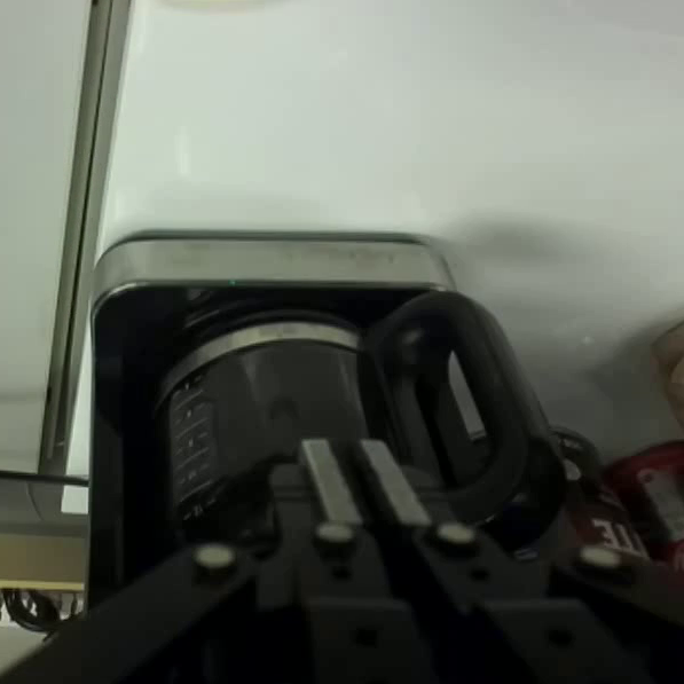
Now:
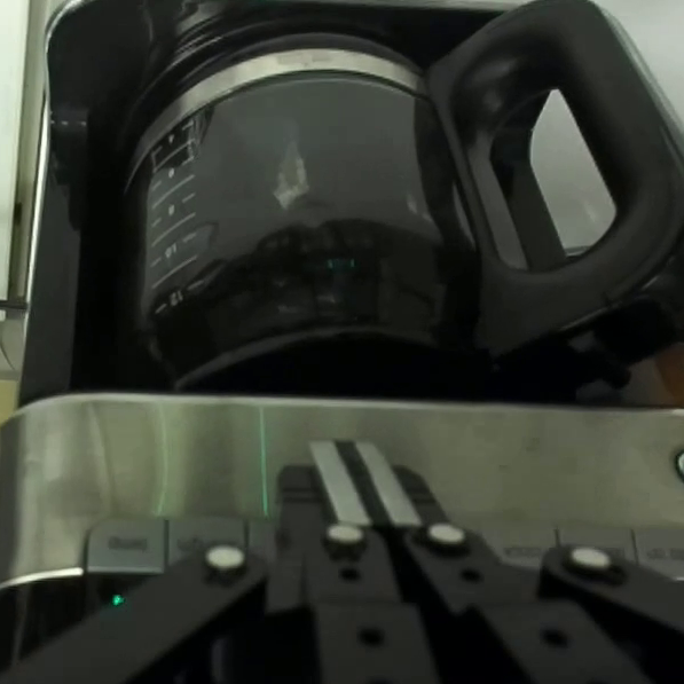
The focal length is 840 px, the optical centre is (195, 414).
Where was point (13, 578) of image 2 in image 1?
out of view
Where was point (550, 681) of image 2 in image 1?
on the gripper
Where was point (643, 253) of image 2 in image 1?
[506, 478]
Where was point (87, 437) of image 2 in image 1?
hidden
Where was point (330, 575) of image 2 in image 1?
on the gripper
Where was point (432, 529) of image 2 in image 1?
on the gripper
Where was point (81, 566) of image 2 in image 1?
out of view
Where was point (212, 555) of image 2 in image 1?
on the gripper
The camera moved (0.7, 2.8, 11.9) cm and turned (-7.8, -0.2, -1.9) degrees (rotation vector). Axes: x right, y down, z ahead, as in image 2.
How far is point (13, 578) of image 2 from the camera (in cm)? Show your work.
In image 1: out of view, so can't triangulate
Depth by eye ≈ 17.1 cm
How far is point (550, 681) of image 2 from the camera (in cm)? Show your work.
In image 1: it moves with the camera, so can't triangulate
Depth by eye ≈ 9.1 cm
